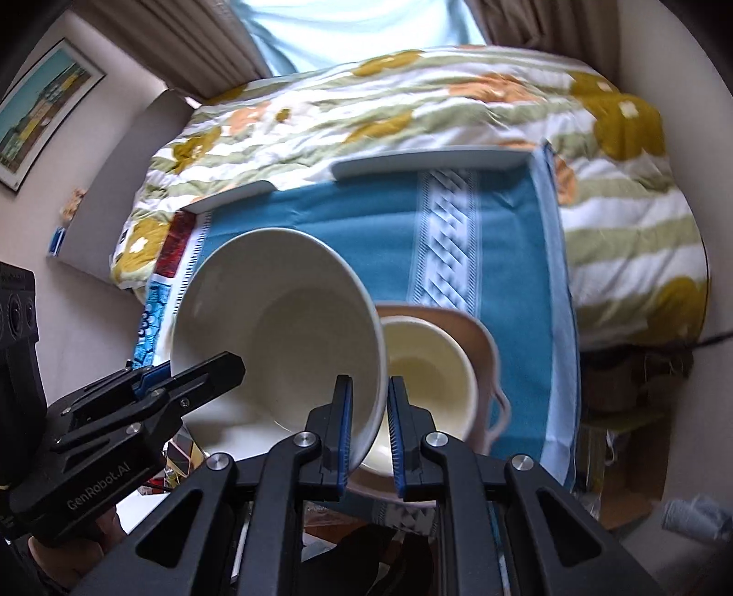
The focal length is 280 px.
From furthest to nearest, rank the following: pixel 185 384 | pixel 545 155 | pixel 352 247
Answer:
pixel 352 247, pixel 545 155, pixel 185 384

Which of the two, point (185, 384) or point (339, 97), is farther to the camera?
point (339, 97)

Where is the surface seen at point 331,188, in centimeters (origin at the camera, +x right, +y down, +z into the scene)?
(-4.5, -14.3, 34.9)

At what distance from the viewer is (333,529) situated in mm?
773

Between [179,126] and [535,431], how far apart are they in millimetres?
1754

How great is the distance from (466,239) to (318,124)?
28.01 inches

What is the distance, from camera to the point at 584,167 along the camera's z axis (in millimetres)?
412

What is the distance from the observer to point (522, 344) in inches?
8.26

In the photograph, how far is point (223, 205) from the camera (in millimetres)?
444

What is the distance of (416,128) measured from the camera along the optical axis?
55.0 cm

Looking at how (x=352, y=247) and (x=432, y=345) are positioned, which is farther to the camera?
(x=352, y=247)

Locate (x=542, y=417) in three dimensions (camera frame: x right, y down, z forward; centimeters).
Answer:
(14.3, 9.4, 18.2)

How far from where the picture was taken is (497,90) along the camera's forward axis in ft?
1.801

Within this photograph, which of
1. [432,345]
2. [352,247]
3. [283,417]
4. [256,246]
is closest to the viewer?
[256,246]

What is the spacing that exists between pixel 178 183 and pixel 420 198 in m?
1.016

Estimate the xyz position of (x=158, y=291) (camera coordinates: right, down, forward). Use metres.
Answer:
(-0.389, -0.018, 0.427)

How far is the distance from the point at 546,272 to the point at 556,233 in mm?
41

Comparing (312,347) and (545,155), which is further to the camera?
(545,155)

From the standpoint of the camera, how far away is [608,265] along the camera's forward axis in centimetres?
34.1

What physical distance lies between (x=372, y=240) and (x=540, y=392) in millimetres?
223

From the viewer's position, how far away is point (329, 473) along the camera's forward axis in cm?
5.8

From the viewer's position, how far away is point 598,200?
37.6 centimetres

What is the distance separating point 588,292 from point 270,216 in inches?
20.11
